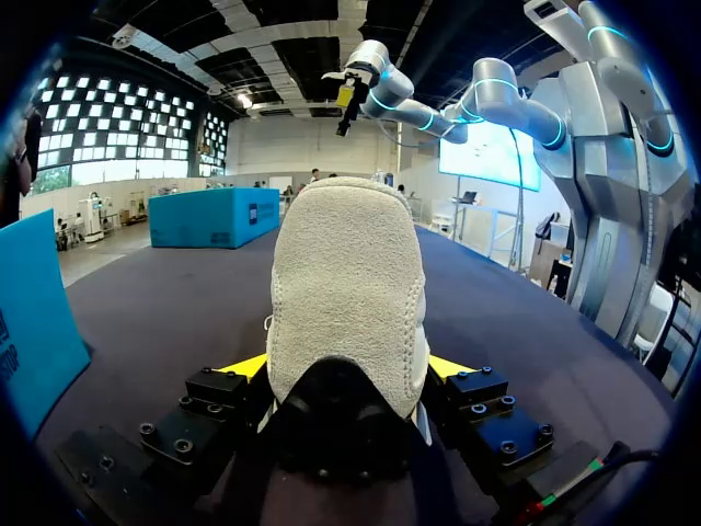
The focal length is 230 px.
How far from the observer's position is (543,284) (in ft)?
6.740

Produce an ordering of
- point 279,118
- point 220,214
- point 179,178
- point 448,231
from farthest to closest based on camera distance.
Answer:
point 279,118
point 179,178
point 448,231
point 220,214

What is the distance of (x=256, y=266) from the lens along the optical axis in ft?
1.230

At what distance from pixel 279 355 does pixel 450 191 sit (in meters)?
4.869

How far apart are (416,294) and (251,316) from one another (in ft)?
0.635

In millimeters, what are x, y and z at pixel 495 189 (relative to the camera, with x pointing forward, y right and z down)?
(3144, 2464, -1331)

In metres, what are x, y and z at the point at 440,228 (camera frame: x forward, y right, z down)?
(3.992, 1.706, -0.739)

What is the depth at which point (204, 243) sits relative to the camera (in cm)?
47.6

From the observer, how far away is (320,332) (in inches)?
3.08

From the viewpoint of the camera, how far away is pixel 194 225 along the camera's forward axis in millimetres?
460

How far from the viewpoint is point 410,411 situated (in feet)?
0.242

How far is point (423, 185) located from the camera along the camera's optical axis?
5018mm

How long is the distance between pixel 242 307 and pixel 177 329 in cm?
8.1

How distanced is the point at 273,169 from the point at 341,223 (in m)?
7.513

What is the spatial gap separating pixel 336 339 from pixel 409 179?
6.102 meters

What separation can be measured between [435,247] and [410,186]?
534.0cm

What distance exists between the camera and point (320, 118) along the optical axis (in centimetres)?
617.0

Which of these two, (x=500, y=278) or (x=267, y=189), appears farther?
(x=267, y=189)

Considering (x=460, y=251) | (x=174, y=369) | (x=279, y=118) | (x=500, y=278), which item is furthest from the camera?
(x=279, y=118)

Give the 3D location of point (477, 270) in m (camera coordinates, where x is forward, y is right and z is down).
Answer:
(0.438, 0.273, 0.003)

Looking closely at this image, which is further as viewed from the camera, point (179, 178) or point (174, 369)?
point (179, 178)

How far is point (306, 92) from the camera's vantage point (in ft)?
17.002

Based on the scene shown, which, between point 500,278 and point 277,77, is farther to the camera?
point 277,77
